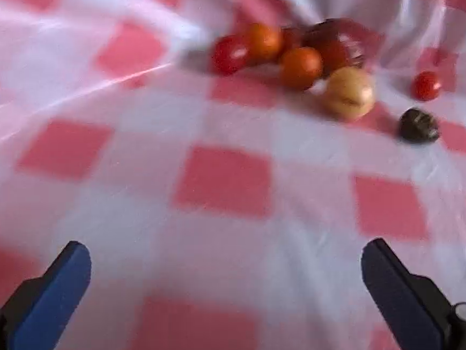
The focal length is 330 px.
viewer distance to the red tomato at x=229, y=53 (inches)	11.2
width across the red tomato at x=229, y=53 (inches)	1.3
